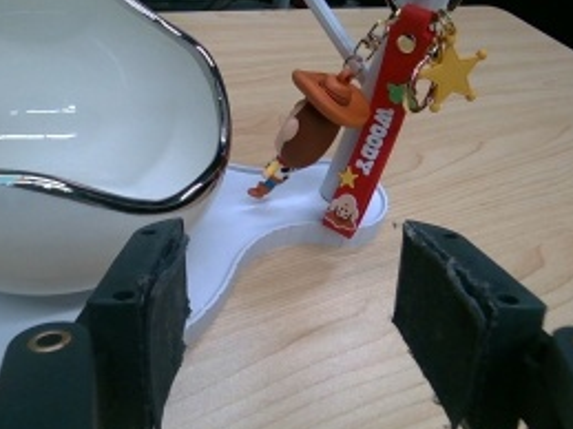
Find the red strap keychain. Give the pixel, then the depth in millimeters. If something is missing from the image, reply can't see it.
(377, 131), 227 mm
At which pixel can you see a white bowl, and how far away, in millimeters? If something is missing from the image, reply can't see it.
(1, 131), 201 mm
